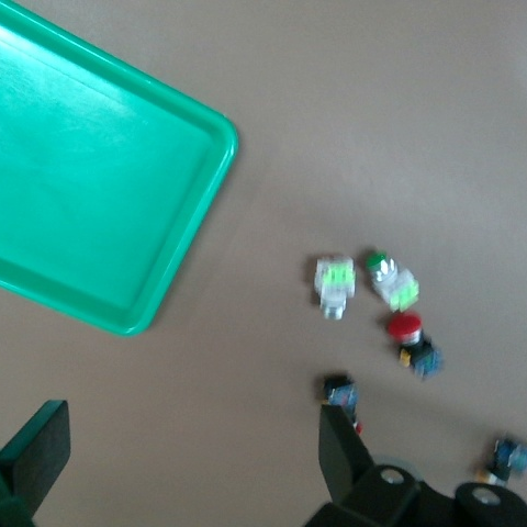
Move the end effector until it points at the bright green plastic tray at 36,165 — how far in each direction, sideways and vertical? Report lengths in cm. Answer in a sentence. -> 17 centimeters to the left and 14 centimeters up should do it.
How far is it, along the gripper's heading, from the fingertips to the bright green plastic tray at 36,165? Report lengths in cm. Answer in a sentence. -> It's 27 centimeters.
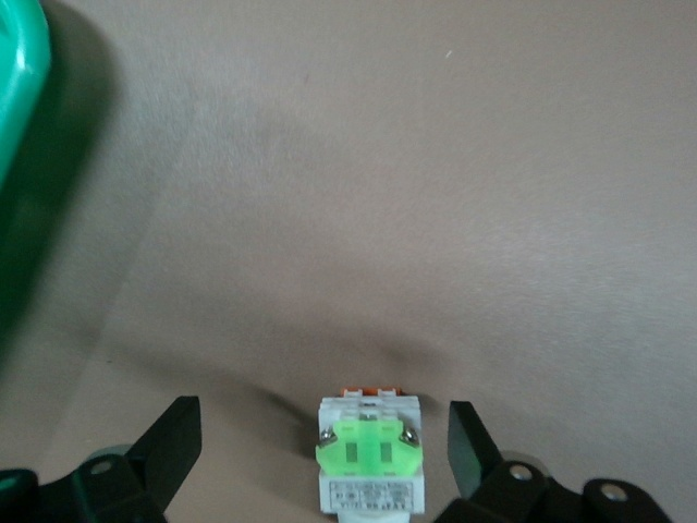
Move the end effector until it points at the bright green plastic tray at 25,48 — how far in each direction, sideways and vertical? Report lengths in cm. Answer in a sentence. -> 9 centimeters to the left and 13 centimeters up should do it.
